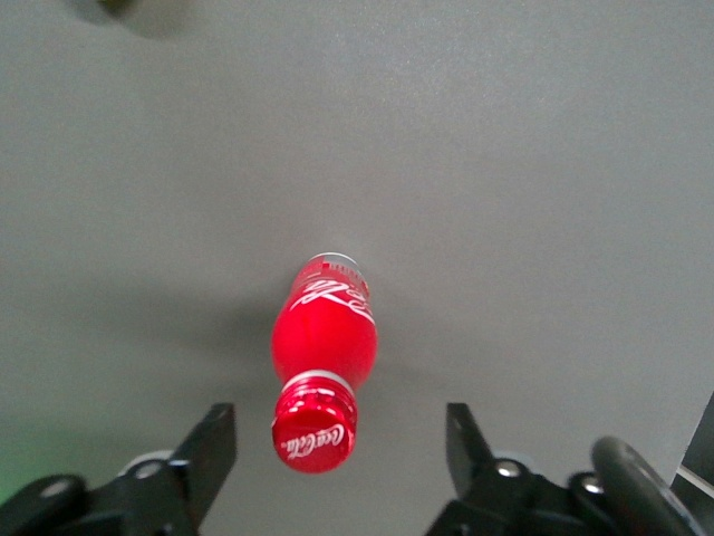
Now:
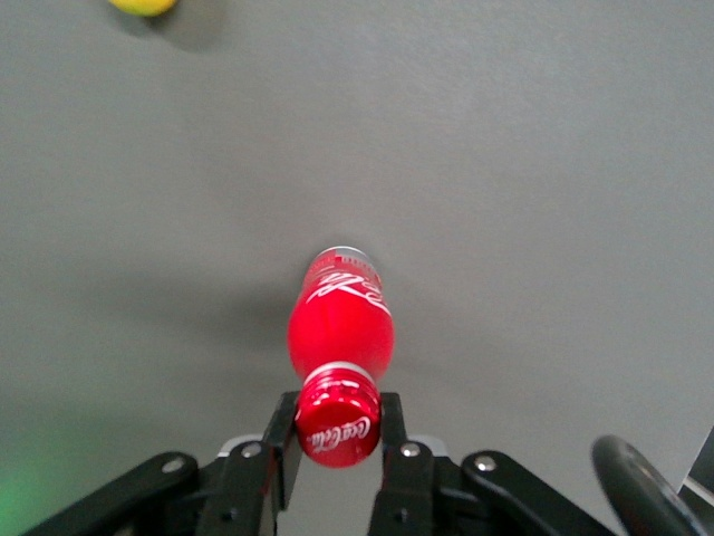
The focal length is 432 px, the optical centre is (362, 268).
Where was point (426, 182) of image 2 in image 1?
[402, 168]
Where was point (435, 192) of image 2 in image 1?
[412, 178]
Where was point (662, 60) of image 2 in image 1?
[636, 36]
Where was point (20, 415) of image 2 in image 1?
out of view
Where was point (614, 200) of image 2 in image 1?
[595, 181]
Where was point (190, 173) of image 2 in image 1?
[155, 166]
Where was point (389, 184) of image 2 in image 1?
[364, 171]
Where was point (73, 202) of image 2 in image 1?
[32, 200]
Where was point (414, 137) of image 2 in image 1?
[388, 122]
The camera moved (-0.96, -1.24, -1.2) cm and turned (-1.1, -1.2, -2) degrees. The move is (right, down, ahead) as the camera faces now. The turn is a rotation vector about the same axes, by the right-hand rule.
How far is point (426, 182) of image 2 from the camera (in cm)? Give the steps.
In image 1: (402, 168)
Lens distortion: small
Corrected for the turn = (402, 168) rotated by (1.1, 1.2, 2) degrees = (415, 161)
Shift in y = 161 − 182 = -21 px
Pixels from centre = 161 − 268 = -107 px
Depth = (focal length × move down − pixels from centre × move ahead) / shift = (432 × (-1.24) − (-107) × (-1.2)) / (-21) = (-535.68 − 128.4) / (-21) = -664.08 / (-21) = 31.6 cm
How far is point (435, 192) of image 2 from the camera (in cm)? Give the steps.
In image 1: (412, 178)
Lens distortion: small
Corrected for the turn = (412, 178) rotated by (1.1, 1.2, 2) degrees = (425, 171)
Shift in y = 171 − 192 = -21 px
Pixels from centre = 171 − 268 = -97 px
Depth = (focal length × move down − pixels from centre × move ahead) / shift = (432 × (-1.24) − (-97) × (-1.2)) / (-21) = (-535.68 − 116.4) / (-21) = -652.08 / (-21) = 31.1 cm
